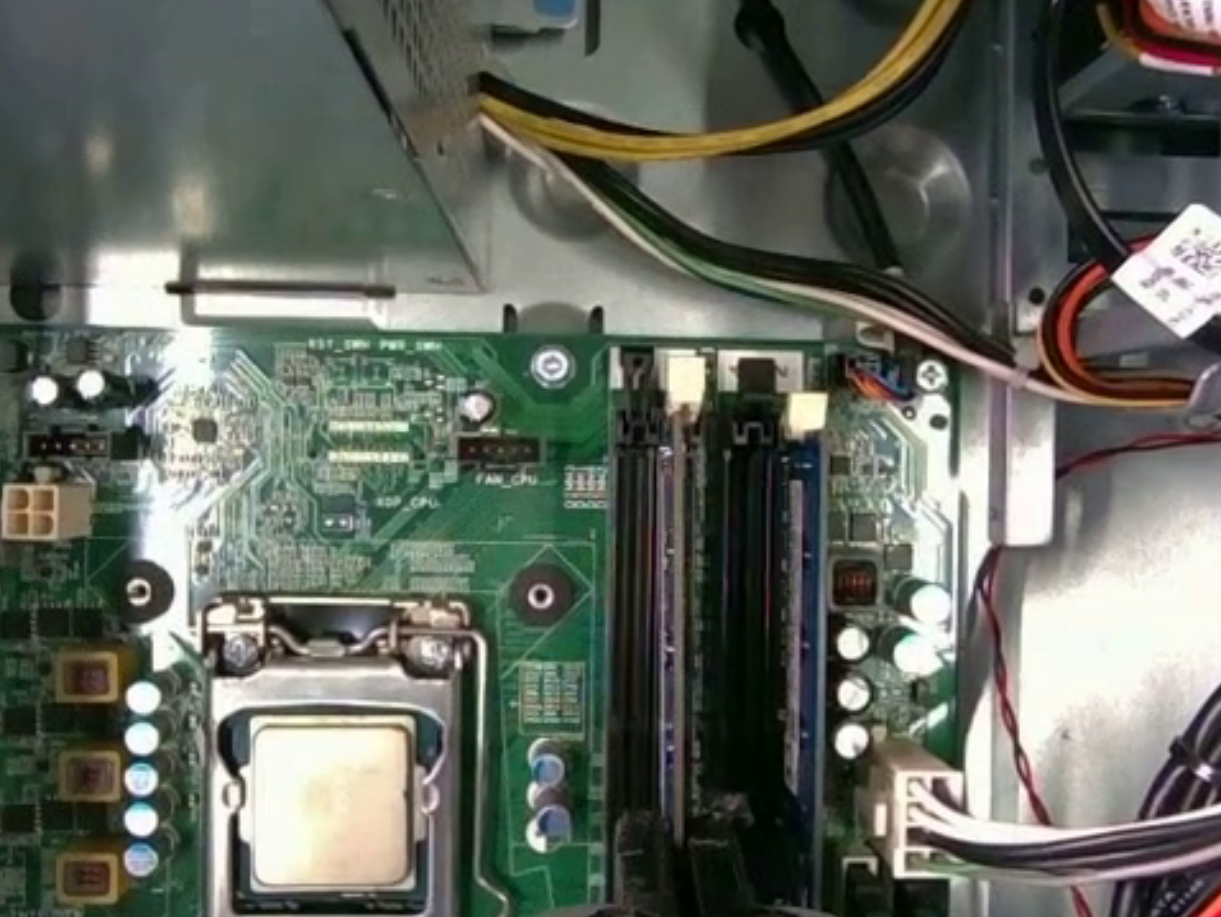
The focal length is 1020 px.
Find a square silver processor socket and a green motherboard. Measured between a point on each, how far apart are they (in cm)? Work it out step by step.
Square silver processor socket: at (330, 823), depth ≈ 18.4 cm
Green motherboard: at (60, 522), depth ≈ 17.7 cm
Offset across the image ≈ 7.2 cm
Depth offset = 18.4 - 17.7 = 0.7 cm
Distance = √(offset across the image² + depth offset²) = √(7.2² + 0.7²) = 7.2 cm
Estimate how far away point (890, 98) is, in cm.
15.1
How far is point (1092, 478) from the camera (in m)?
0.211
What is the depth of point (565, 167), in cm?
18.1
